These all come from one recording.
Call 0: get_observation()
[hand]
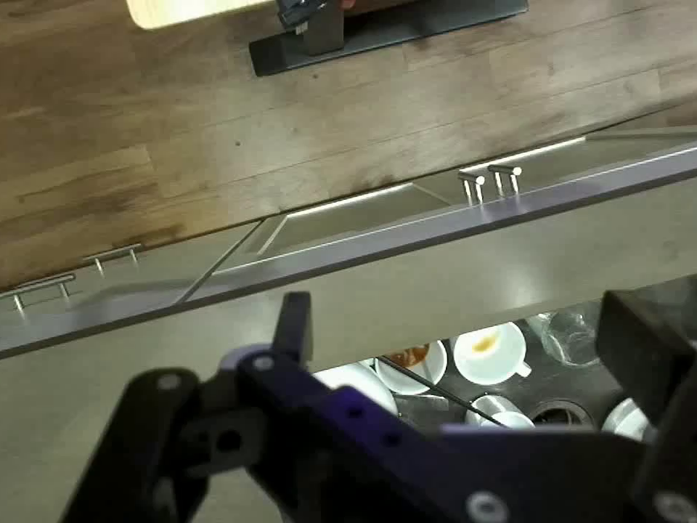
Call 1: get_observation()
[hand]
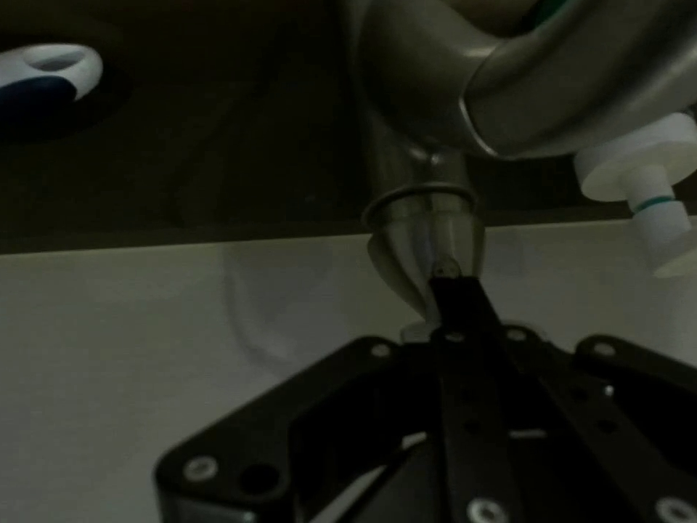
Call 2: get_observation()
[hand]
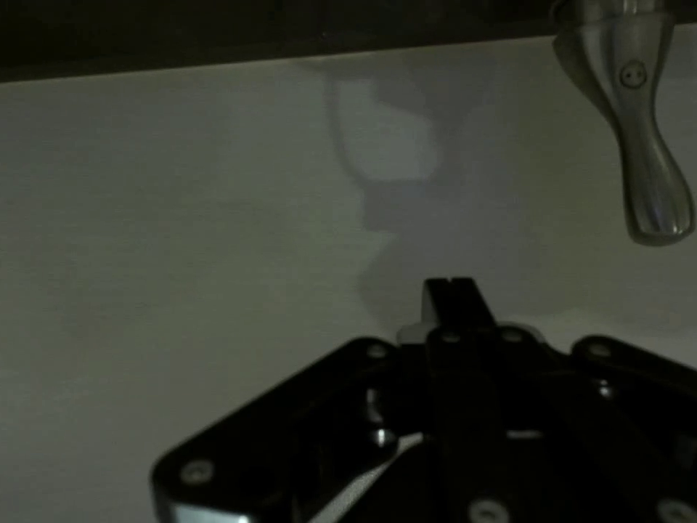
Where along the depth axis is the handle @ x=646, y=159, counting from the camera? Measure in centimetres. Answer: 20.3
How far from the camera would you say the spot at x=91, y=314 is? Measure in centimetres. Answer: 37.2
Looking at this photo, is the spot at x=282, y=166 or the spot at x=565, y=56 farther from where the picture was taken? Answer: spot at x=282, y=166
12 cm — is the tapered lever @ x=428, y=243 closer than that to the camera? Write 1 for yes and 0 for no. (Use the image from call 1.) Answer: 0
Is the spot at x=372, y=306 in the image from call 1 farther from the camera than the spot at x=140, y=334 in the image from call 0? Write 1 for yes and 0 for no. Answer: 0
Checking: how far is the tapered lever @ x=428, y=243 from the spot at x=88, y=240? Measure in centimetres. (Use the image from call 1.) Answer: 22.1
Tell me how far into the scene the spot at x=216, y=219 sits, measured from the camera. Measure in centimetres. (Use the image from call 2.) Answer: 35.9
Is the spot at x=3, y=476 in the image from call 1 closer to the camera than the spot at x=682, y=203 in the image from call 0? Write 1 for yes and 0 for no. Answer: 1
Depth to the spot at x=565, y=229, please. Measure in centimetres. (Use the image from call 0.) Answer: 58.6
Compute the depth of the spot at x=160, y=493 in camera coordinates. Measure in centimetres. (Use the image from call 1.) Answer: 8.1
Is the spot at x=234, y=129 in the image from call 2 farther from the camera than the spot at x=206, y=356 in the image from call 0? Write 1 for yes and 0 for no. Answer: 0
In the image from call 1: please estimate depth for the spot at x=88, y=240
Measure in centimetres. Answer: 31.9
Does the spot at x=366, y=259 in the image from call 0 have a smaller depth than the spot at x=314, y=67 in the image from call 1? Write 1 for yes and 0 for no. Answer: 0
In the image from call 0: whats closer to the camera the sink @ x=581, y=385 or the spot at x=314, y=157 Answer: sink @ x=581, y=385
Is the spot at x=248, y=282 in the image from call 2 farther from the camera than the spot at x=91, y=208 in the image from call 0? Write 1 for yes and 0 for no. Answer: 0
